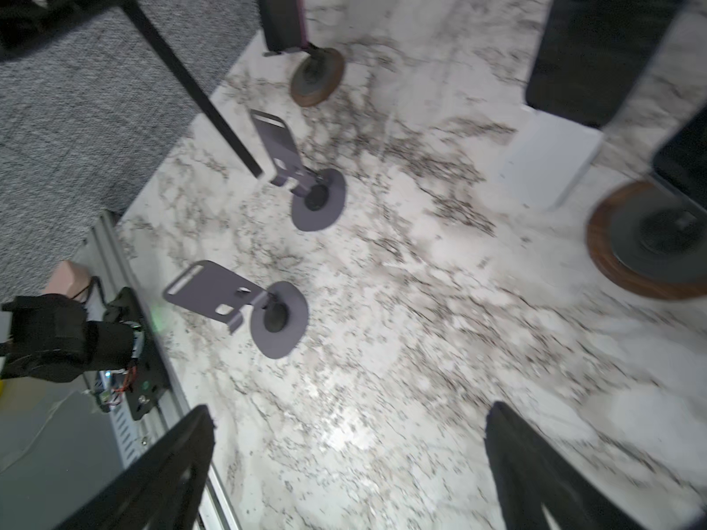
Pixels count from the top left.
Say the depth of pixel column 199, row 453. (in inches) Its depth is about 3.4 inches.
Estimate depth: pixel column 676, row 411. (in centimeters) Its depth is about 21.3 centimeters.
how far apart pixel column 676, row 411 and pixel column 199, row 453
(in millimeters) Approximately 295 millimeters.
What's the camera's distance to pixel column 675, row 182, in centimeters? The camera is 18.8 centimeters from pixel column 675, row 182.
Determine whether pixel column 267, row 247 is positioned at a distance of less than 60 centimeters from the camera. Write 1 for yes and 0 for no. 1
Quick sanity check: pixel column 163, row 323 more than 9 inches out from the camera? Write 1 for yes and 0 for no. 1
